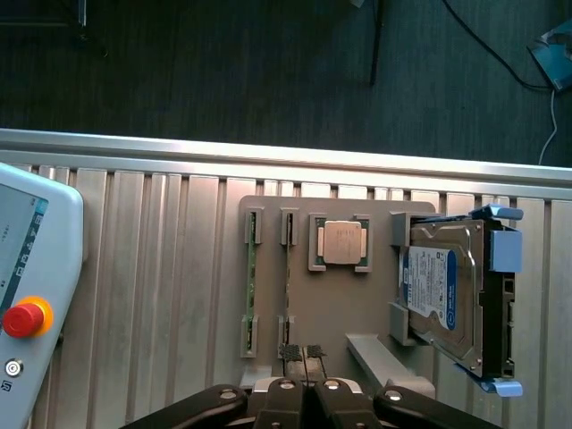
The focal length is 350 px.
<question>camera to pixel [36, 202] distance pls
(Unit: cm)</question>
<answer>That's 33.0 cm.</answer>
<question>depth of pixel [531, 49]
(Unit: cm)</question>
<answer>130.6 cm or so.</answer>
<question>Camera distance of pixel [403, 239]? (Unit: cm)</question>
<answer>I'd say 33.8 cm.</answer>
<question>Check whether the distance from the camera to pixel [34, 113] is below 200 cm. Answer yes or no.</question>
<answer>Yes.</answer>
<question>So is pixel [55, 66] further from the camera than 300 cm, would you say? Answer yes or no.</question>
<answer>No.</answer>
